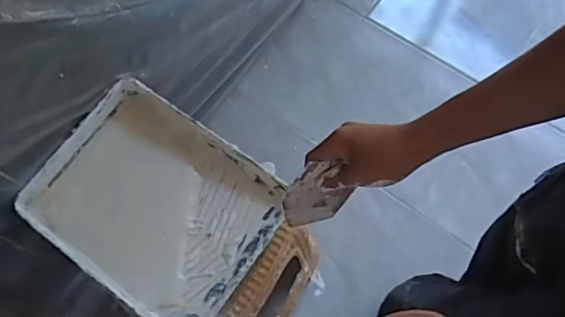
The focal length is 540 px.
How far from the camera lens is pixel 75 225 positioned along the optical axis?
0.842 metres

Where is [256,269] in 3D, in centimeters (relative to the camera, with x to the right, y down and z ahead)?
(-4.1, 16.5, 83.0)

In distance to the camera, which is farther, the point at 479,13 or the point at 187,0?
the point at 479,13

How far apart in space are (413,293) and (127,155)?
569mm

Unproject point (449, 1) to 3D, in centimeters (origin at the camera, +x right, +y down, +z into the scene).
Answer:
(49.7, -47.3, 162.0)

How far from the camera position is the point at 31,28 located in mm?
620

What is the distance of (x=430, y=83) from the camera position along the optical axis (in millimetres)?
1433

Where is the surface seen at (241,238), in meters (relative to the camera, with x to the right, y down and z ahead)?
(-0.063, 0.119, 0.823)

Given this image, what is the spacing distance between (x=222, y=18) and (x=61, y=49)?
1.451 feet

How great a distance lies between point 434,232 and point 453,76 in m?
0.426

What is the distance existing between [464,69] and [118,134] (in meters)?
0.942

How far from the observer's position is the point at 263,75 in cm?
140.5

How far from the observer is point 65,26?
668 mm

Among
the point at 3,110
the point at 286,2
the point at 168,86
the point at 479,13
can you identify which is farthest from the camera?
the point at 479,13

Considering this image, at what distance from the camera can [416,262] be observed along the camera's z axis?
4.158ft

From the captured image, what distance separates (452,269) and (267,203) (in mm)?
610

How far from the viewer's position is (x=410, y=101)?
1422 millimetres

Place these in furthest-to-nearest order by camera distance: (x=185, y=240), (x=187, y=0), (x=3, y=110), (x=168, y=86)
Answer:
(x=168, y=86) → (x=187, y=0) → (x=185, y=240) → (x=3, y=110)

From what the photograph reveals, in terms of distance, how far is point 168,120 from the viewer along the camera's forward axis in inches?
35.02

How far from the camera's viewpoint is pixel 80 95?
817 millimetres

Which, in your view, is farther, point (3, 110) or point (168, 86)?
point (168, 86)

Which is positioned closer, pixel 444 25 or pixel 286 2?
pixel 286 2

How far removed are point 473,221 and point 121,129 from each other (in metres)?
0.813
